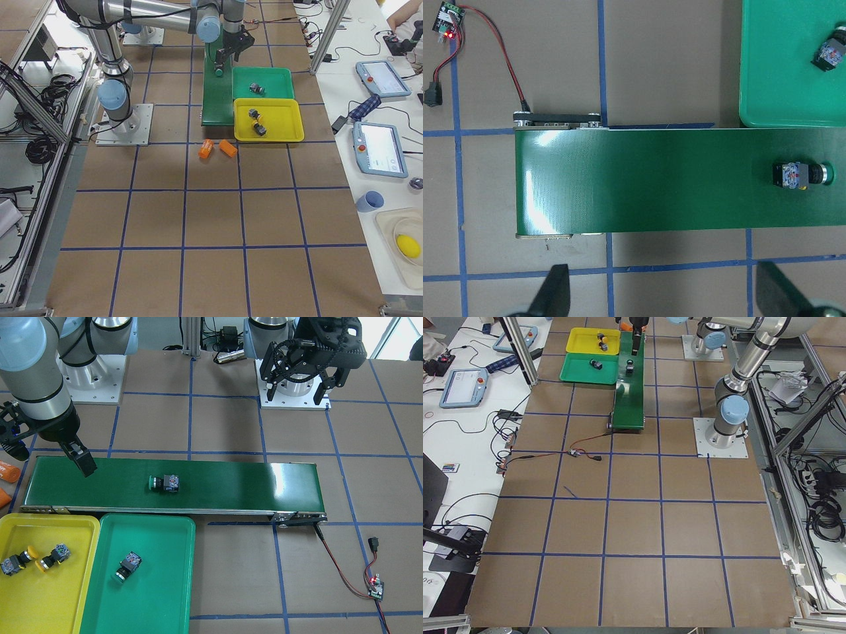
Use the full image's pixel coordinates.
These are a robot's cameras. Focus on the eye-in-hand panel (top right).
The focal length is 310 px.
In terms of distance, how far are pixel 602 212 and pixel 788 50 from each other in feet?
1.373

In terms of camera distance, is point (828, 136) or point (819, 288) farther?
point (819, 288)

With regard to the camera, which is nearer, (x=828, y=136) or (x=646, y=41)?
(x=828, y=136)

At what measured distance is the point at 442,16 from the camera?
0.483m

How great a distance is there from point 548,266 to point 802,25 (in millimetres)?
599

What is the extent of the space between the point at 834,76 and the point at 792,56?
0.269 ft

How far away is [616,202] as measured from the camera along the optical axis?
1.450 feet

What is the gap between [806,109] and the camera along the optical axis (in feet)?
1.739

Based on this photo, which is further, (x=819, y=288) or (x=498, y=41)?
(x=819, y=288)

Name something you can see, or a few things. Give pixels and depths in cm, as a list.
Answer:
- belt button [799, 175]: 43.5 cm

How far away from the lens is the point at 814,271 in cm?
53.8

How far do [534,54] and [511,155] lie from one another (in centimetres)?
17.1

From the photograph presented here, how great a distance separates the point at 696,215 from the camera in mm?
447

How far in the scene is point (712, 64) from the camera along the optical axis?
1.709 ft

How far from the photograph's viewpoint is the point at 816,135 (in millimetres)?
458

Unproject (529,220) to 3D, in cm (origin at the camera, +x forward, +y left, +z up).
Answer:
(43.6, 15.1, -8.6)

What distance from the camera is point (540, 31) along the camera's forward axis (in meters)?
0.504

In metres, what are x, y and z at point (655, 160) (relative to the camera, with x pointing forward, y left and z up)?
(0.443, -0.028, -0.001)
